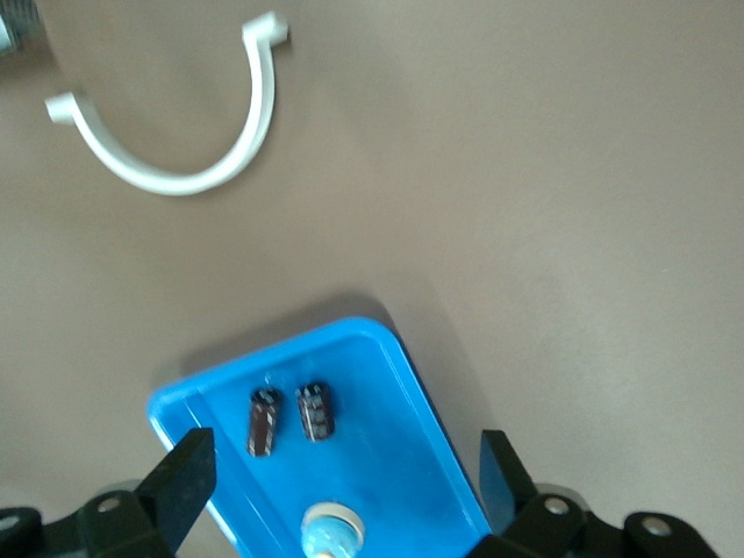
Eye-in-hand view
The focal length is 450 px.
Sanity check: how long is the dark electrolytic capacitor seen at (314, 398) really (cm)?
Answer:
5.0 cm
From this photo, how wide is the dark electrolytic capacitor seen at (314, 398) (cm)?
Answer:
2.9 cm
